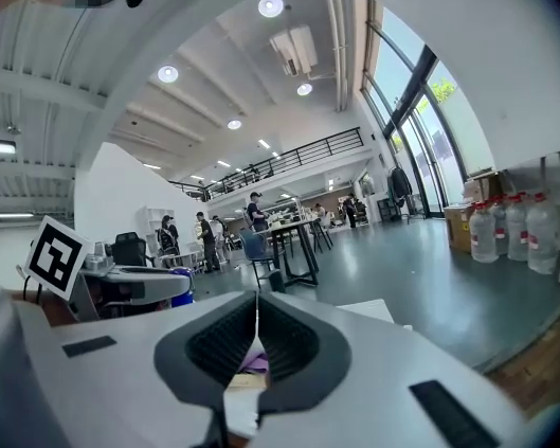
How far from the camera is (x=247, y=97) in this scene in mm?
5209

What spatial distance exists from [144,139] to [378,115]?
9311mm

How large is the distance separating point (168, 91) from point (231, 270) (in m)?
6.195

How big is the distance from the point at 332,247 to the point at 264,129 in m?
5.946

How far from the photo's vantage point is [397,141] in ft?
11.667

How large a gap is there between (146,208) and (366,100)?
7020mm

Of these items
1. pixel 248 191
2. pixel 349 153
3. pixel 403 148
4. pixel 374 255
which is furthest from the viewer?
pixel 248 191

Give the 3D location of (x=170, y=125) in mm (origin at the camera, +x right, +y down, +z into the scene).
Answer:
(-4583, -4213, 5120)

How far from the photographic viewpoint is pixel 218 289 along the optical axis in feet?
7.489

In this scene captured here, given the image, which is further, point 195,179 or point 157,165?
point 195,179

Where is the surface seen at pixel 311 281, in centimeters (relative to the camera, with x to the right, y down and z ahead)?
(37.2, 65.9, 179.8)

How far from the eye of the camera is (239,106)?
212.72 inches

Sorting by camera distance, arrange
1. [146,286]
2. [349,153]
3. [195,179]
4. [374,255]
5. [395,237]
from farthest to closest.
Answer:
1. [195,179]
2. [349,153]
3. [395,237]
4. [374,255]
5. [146,286]

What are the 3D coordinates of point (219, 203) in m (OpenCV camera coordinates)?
(-2.723, -0.903, 6.818)

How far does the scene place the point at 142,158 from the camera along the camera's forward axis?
19.374 feet

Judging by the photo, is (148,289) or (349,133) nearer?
(148,289)

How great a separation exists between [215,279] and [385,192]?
5531 millimetres

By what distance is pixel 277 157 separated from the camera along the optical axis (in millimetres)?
6455

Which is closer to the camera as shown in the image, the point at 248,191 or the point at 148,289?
the point at 148,289

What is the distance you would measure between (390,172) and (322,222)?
2.729 metres

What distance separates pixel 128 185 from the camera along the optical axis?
2.680 metres

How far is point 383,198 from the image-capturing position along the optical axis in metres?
4.800

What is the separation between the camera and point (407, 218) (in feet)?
13.635
